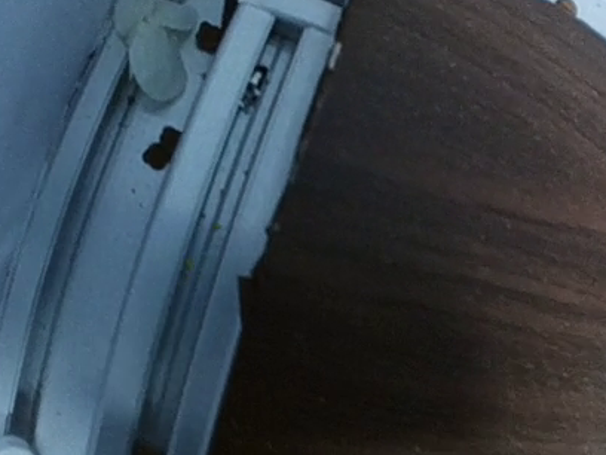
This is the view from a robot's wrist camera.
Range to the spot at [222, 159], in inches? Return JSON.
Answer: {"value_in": 4.5}
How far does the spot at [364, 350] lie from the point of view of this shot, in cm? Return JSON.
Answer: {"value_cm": 10.0}
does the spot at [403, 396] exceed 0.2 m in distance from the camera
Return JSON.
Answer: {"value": false}
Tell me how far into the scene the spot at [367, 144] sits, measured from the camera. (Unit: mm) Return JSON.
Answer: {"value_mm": 105}
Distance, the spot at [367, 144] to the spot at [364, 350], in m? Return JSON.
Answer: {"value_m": 0.043}
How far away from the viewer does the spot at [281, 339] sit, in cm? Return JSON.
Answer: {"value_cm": 9.7}
